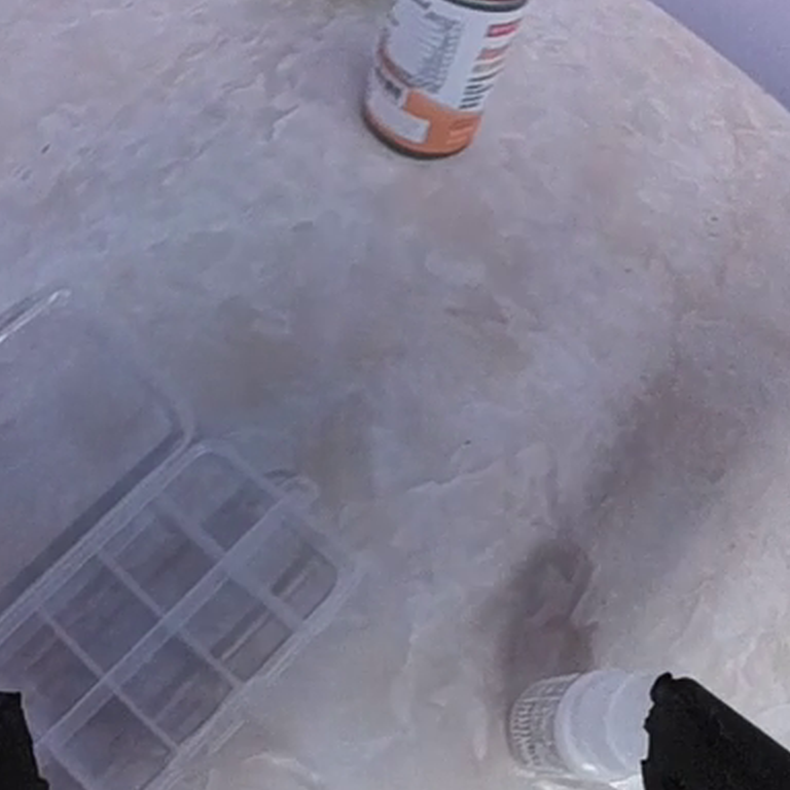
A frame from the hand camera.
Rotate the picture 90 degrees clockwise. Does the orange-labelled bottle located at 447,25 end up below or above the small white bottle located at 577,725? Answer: Above
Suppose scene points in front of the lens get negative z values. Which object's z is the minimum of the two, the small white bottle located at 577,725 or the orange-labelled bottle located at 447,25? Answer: The orange-labelled bottle
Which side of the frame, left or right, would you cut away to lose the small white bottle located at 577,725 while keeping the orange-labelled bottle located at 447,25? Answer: Right
